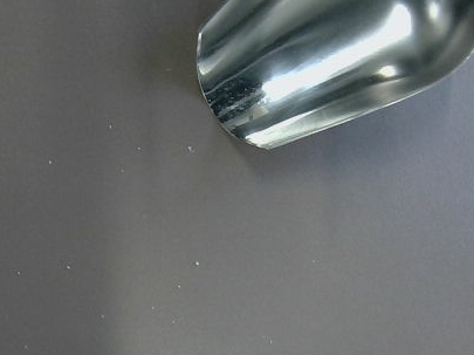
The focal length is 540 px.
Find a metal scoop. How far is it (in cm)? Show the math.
Position in the image: (322, 41)
Endpoints: (197, 53), (469, 53)
Size in the image = 469 - 197 = 272 px
Real size ≈ 13.4 cm
Distance from the camera = focal length × real size / size in the image = 540 × 13.4 / 272 = 26.6 cm
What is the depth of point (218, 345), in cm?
30.9
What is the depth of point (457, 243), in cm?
31.1
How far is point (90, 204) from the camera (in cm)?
29.6
